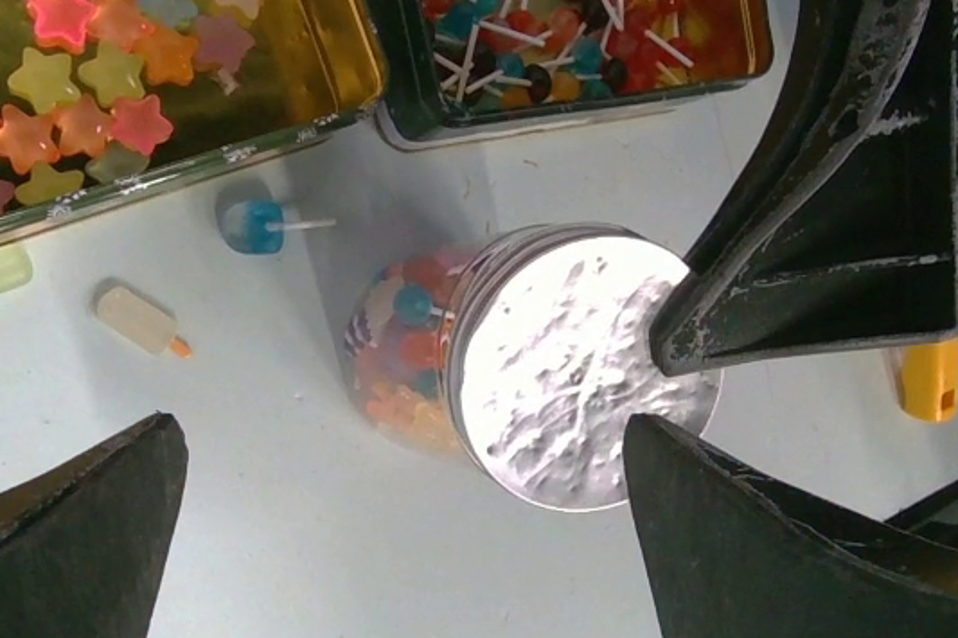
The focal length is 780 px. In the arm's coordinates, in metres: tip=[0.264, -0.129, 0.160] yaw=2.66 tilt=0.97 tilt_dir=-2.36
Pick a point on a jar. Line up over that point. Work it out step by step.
Jar: pixel (500, 372)
Going straight down, the gripper lands at: (232, 394)
Offset right in the image ≈ 0.053 m
Offset up in the image ≈ 0.010 m
Image right, in the arm's axes = (cos(yaw), sin(yaw)) = (cos(2.66), sin(2.66)) = (-0.886, 0.463)
Image up, in the arm's axes = (-sin(yaw), cos(yaw)) = (-0.463, -0.886)
Move = offset right × image right + offset up × image up = 0.053 × (-0.886, 0.463) + 0.010 × (-0.463, -0.886) = (-0.052, 0.016) m
New position = tip + move = (0.264, -0.129) + (-0.052, 0.016) = (0.212, -0.113) m
Length of the move = √((-0.052)² + 0.016²) = 0.054 m
Lined up already (within 0.02 m)? 0.054 ≥ 0.02, so no
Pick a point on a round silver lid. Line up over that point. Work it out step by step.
Round silver lid: pixel (558, 372)
Going straight down, the gripper lands at: (232, 394)
Offset right in the image ≈ 0.071 m
Offset up in the image ≈ 0.009 m
Image right, in the arm's axes = (cos(yaw), sin(yaw)) = (cos(2.66), sin(2.66)) = (-0.886, 0.463)
Image up, in the arm's axes = (-sin(yaw), cos(yaw)) = (-0.463, -0.886)
Move = offset right × image right + offset up × image up = 0.071 × (-0.886, 0.463) + 0.009 × (-0.463, -0.886) = (-0.067, 0.025) m
New position = tip + move = (0.264, -0.129) + (-0.067, 0.025) = (0.197, -0.104) m
Length of the move = √((-0.067)² + 0.025²) = 0.072 m
Lined up already (within 0.02 m)? 0.072 ≥ 0.02, so no
